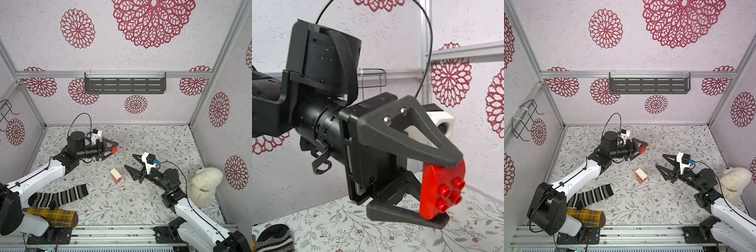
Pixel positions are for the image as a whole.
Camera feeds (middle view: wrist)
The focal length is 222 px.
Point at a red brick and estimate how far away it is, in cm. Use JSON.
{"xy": [442, 191], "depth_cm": 18.1}
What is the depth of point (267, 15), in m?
0.591
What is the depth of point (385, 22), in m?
0.773
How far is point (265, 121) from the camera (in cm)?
22.4
